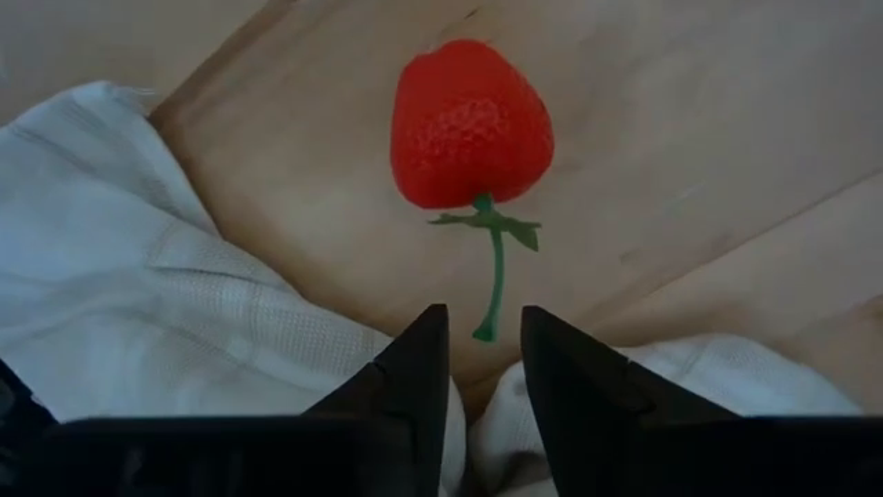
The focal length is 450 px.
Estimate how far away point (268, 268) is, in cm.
13.8
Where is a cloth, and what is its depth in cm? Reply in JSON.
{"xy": [124, 276], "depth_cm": 12.3}
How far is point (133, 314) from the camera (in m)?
0.128
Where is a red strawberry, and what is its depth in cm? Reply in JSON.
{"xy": [471, 124], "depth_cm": 9.5}
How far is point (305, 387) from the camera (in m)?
0.136
